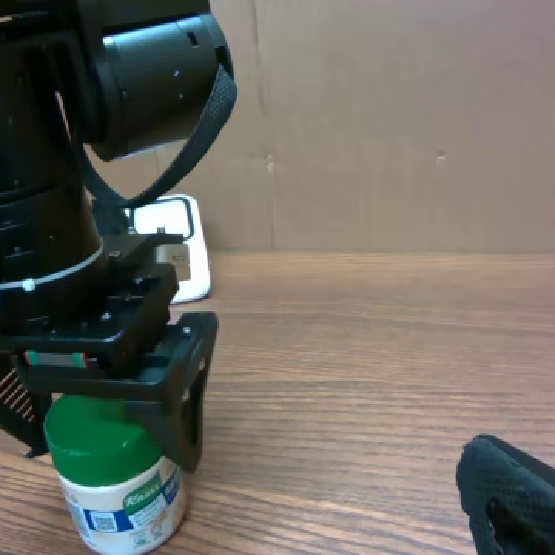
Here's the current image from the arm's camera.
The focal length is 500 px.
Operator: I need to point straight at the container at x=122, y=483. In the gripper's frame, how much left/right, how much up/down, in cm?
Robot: 5.0 to the left / 12.5 down
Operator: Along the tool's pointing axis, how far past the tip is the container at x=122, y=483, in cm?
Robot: 10.9
